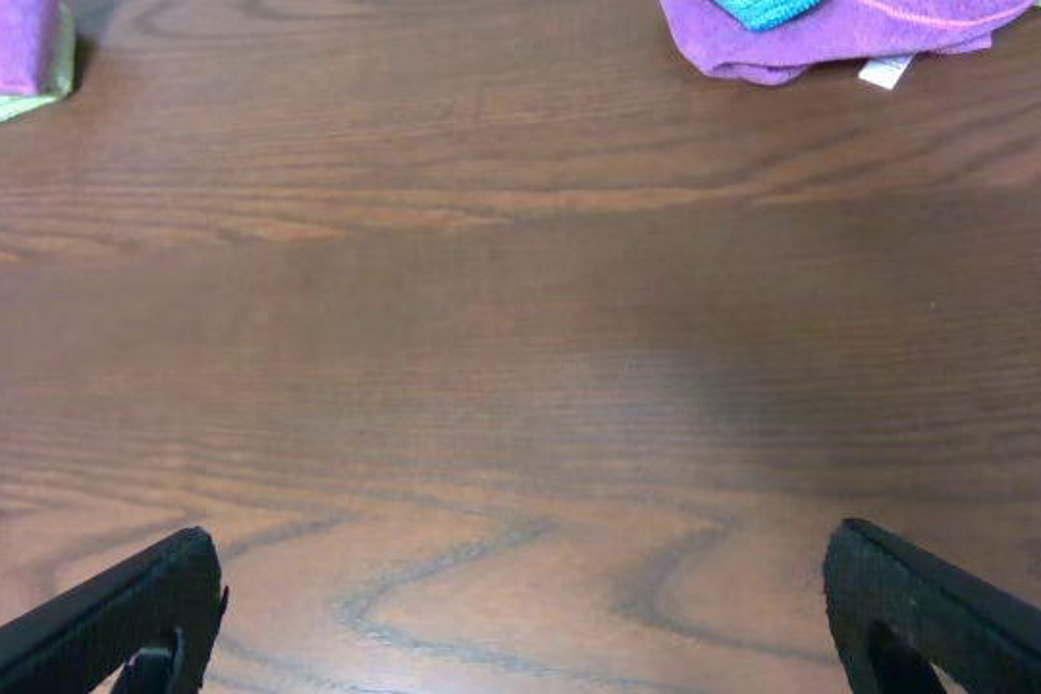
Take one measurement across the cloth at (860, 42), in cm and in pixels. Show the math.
Actual span ~ 17.7 cm
Opposite edges: (677, 42), (991, 42)
Apparent span = 991 - 677 = 314 px
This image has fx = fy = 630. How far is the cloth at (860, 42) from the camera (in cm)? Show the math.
Distance = focal length * actual span / apparent span = 630 * 17.7 / 314 = 35.5 cm
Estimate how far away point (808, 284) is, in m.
0.33
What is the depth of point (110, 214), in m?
0.46
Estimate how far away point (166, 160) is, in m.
0.47
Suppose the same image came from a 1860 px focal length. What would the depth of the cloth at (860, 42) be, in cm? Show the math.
Distance = focal length * actual span / apparent span = 1860 * 17.7 / 314 = 104.8 cm
